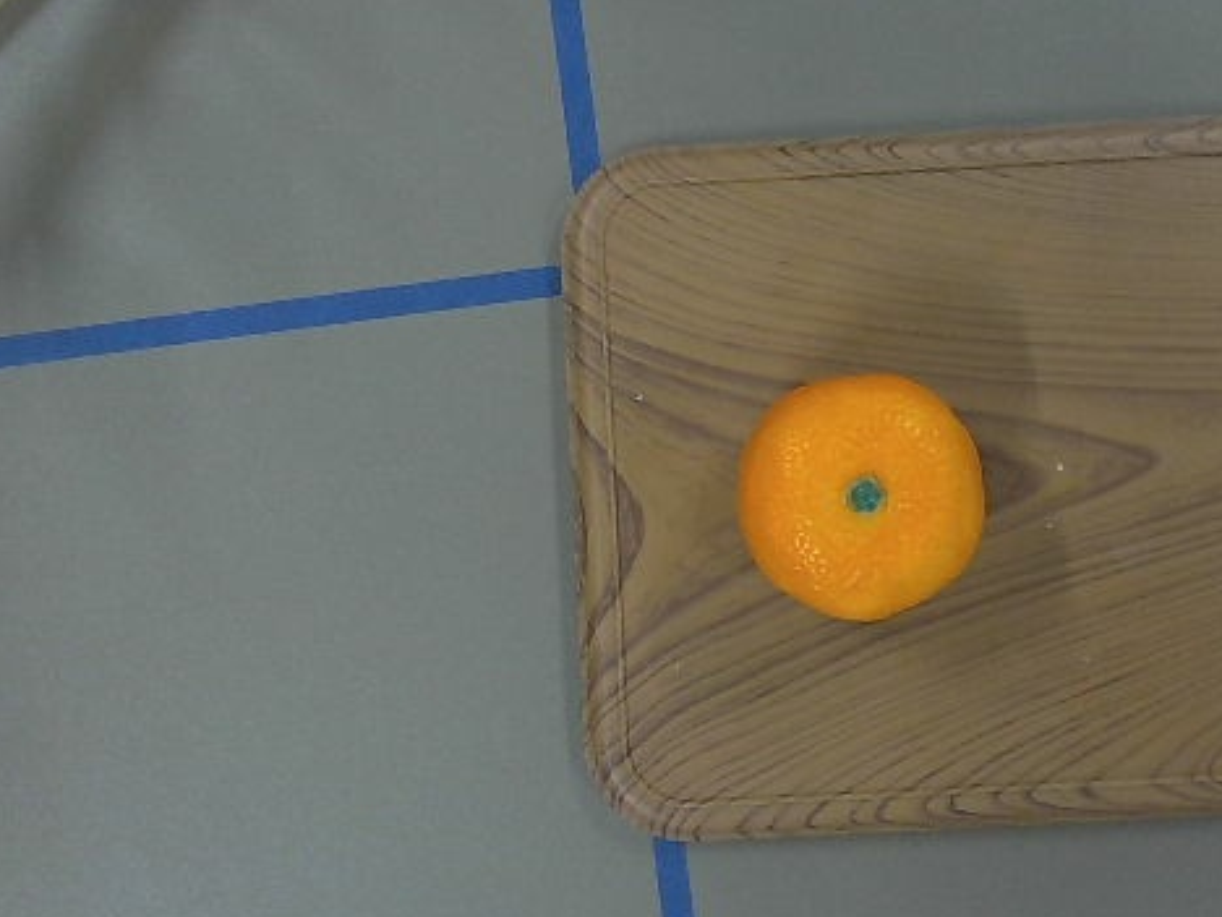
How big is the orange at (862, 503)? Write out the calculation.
Actual span ~ 6.7 cm
Opposite edges: (862, 374), (862, 620)
Span in the image = 620 - 374 = 246 px
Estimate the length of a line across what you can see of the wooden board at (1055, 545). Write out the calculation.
Actual span ~ 21.6 cm
Opposite edges: (1033, 131), (1070, 819)
Span in the image = sqrt((1070 - 1033)**2 + (819 - 131)**2) = 689 px
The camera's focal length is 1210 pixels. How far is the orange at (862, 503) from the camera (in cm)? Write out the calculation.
Depth = focal length * actual span / span in the image = 1210 * 6.7 / 246 = 33.0 cm
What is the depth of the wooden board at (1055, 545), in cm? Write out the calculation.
Depth = focal length * actual span / span in the image = 1210 * 21.6 / 689 = 37.9 cm
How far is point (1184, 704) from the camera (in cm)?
37.6
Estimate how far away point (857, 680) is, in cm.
37.9
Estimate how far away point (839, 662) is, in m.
0.38
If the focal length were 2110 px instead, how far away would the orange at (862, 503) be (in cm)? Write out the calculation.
Depth = focal length * actual span / span in the image = 2110 * 6.7 / 246 = 57.5 cm
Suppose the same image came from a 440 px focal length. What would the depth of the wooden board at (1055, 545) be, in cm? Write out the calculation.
Depth = focal length * actual span / span in the image = 440 * 21.6 / 689 = 13.8 cm
